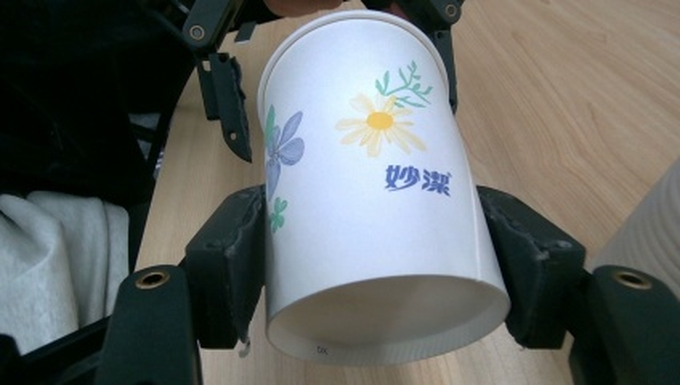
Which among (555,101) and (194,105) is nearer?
(555,101)

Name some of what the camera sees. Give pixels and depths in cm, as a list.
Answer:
- cup (377, 210): 6.8 cm

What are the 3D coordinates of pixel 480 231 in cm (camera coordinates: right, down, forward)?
(3.0, 0.8, 7.4)

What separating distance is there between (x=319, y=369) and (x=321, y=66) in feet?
0.510

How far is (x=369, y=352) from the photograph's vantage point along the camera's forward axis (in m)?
0.086

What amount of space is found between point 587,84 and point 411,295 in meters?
0.296

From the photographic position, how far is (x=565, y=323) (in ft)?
0.224

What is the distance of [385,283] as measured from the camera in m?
0.063

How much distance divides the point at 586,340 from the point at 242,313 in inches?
2.56

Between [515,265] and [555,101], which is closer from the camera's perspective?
[515,265]

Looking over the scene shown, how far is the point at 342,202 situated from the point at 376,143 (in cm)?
1.6

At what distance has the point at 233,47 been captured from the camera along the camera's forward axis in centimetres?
42.8

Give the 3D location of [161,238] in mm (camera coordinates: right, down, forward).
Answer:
(-133, 34, 260)

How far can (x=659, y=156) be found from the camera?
0.730 feet

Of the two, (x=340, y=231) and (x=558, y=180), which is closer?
(x=340, y=231)

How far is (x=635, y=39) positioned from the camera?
0.298 metres

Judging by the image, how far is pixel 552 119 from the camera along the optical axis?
25.9 cm

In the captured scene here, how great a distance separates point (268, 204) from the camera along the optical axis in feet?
0.277
